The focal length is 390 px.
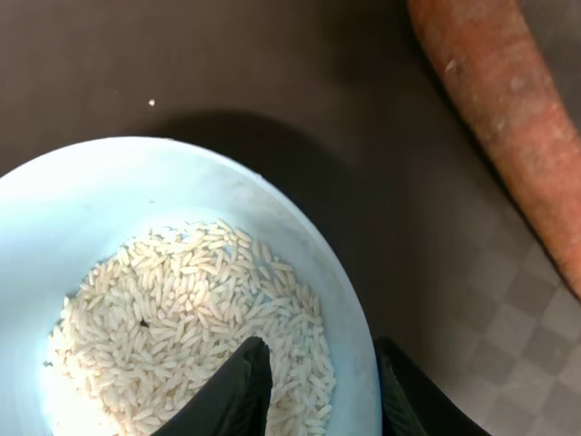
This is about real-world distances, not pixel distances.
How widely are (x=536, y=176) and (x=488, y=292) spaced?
0.04m

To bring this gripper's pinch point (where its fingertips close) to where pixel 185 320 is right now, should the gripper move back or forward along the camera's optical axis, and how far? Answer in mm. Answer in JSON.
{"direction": "forward", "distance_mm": 24}

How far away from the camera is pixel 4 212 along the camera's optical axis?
0.10 metres

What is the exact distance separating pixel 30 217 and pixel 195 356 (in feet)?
0.19

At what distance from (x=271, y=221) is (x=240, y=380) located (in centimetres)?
4.3

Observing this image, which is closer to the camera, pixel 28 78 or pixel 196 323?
pixel 196 323

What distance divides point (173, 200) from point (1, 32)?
4.65 inches

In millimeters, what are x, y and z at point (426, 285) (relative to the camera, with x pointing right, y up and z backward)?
(43, -21, -123)

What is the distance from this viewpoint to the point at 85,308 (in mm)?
123

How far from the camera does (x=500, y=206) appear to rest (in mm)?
121

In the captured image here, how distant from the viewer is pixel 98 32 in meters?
0.15

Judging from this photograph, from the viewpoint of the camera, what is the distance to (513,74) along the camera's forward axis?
3.97 inches

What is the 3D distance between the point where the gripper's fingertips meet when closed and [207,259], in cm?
4.4

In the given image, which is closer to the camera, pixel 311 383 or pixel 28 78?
pixel 311 383

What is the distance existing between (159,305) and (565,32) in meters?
0.16

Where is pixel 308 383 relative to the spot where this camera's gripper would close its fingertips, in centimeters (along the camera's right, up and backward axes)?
(0.0, -1.3, -1.5)

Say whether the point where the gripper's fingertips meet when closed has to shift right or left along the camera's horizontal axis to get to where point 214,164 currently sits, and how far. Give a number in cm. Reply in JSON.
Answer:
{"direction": "left", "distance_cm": 2.2}

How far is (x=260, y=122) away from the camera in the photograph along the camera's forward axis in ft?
0.46

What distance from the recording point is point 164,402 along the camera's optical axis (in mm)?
116

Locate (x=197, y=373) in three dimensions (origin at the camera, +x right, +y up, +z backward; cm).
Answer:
(-2.7, -4.5, -11.6)

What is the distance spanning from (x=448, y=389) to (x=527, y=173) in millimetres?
69

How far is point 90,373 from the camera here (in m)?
0.12

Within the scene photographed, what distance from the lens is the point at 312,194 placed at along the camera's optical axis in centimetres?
13.3

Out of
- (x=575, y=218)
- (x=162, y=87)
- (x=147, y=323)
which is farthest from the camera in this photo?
(x=162, y=87)

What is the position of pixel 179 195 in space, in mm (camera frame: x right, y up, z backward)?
(-31, 6, -112)

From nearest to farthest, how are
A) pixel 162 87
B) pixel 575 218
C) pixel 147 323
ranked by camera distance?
pixel 575 218 → pixel 147 323 → pixel 162 87
